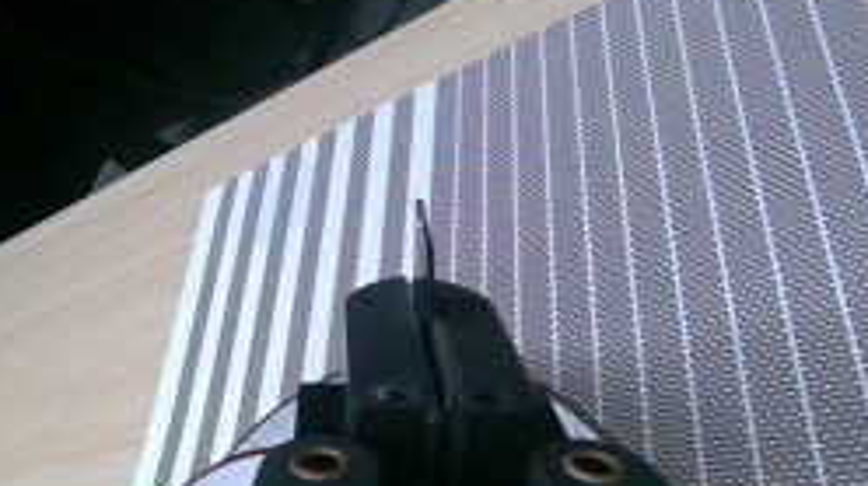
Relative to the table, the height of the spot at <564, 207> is 0 cm.
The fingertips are 12 cm off the table.
